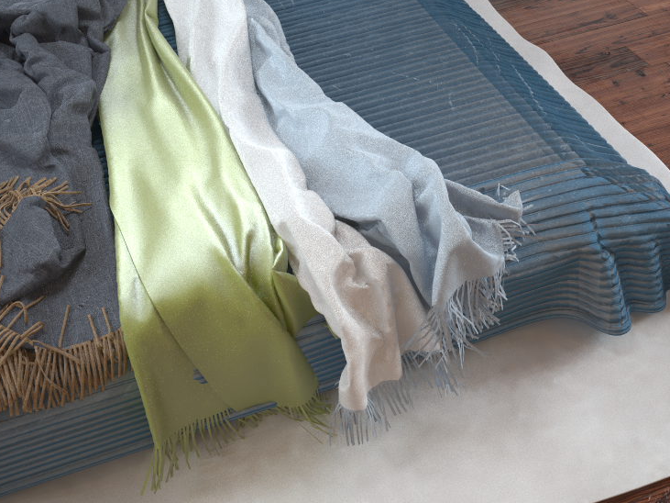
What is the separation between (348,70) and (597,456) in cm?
102

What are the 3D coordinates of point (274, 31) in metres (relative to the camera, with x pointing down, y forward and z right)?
(-0.56, 2.01, -0.16)

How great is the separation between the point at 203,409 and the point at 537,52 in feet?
5.00

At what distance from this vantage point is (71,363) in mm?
1414

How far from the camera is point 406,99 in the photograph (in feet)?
5.97

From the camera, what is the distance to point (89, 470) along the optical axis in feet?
5.22

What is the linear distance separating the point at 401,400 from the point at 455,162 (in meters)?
0.48

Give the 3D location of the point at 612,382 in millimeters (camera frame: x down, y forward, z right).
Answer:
(239, 1552, 519)

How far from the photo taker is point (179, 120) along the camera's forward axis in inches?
68.0

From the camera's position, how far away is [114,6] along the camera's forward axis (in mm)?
2130

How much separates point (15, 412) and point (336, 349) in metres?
0.56

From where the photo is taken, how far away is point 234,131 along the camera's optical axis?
5.39 feet

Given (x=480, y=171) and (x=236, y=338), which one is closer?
(x=236, y=338)

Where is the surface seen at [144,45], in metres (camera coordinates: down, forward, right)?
(-0.52, 1.99, -0.49)

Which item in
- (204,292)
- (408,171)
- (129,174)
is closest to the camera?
(204,292)

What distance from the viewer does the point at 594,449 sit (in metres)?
1.46

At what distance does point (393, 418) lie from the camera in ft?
5.14

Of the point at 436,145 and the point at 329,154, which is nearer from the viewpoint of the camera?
the point at 329,154

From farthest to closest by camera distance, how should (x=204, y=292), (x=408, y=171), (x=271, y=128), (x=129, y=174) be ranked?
(x=271, y=128) → (x=129, y=174) → (x=408, y=171) → (x=204, y=292)

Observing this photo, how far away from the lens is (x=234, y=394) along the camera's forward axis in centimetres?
150

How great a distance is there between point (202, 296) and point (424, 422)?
18.9 inches

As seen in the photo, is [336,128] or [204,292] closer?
[204,292]

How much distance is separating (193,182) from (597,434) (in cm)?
86
